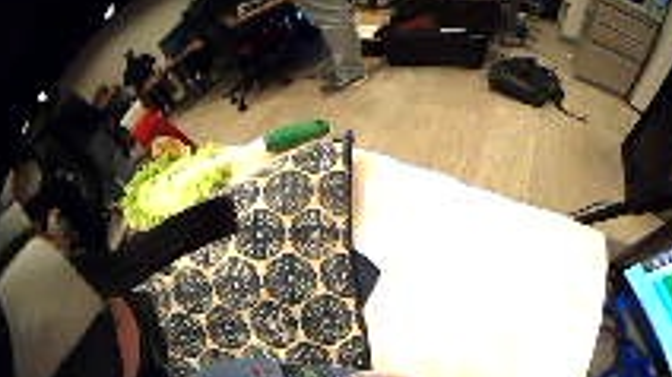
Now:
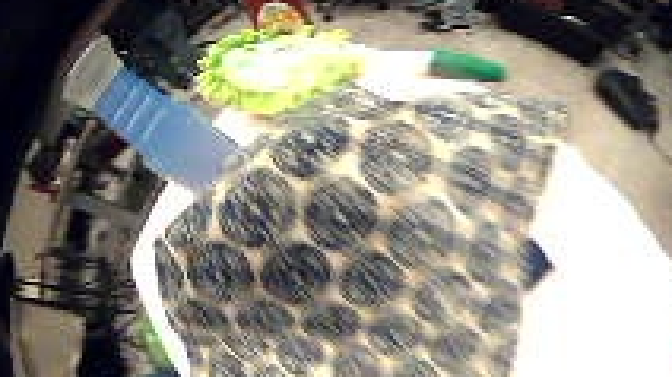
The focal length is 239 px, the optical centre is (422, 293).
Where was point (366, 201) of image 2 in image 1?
[249, 269]
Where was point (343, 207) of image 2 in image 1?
[237, 277]
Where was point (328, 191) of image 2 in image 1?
[225, 270]
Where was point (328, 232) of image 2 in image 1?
[233, 297]
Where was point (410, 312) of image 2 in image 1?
[298, 332]
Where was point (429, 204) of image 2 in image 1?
[277, 258]
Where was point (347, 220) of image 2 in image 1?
[241, 285]
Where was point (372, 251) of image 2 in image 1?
[265, 301]
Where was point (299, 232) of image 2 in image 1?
[216, 300]
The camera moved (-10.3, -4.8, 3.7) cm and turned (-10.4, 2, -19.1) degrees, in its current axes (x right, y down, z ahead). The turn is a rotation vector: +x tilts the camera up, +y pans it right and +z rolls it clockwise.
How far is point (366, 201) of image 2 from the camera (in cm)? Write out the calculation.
Same point in image 1: (249, 269)
Lens distortion: too large to triangulate
Estimated depth: about 10.9 cm
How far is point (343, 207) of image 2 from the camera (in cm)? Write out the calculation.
Same point in image 1: (237, 277)
Lens distortion: too large to triangulate
Estimated depth: about 10.8 cm
